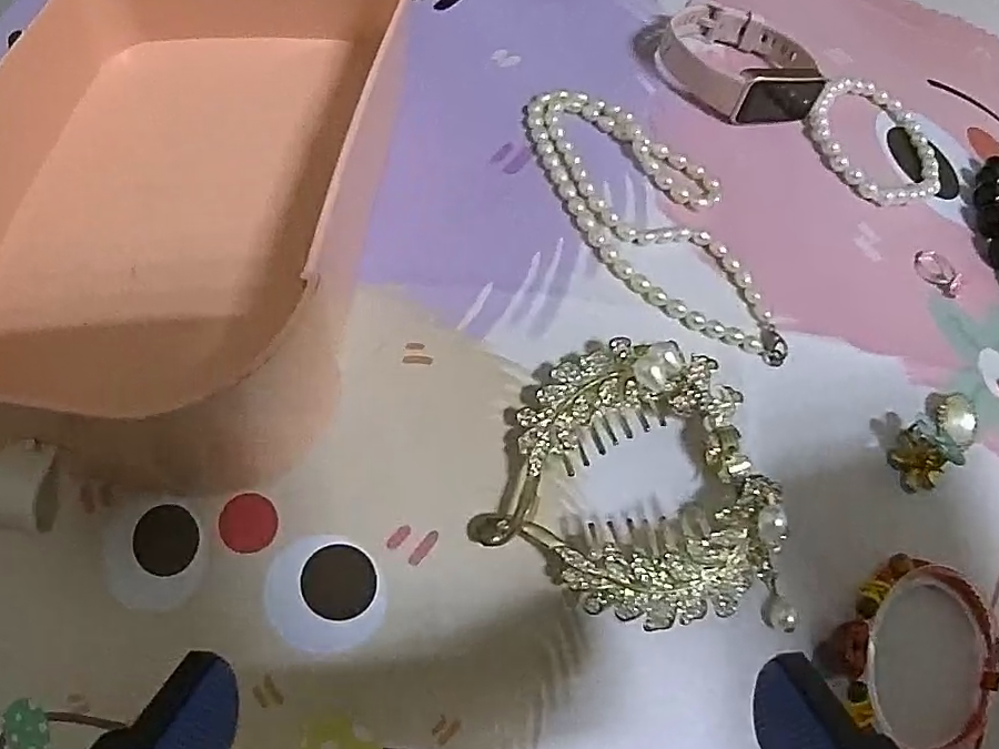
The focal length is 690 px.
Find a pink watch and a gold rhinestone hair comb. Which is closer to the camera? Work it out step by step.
Pink watch: at (778, 90), depth ≈ 20.5 cm
Gold rhinestone hair comb: at (661, 572), depth ≈ 16.4 cm
Compare the depths: 16.4 < 20.5
Closer: gold rhinestone hair comb
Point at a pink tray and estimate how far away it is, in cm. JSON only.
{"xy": [118, 265], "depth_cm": 17.6}
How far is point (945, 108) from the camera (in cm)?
25.3
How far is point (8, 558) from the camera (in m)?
0.149
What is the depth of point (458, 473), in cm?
16.9
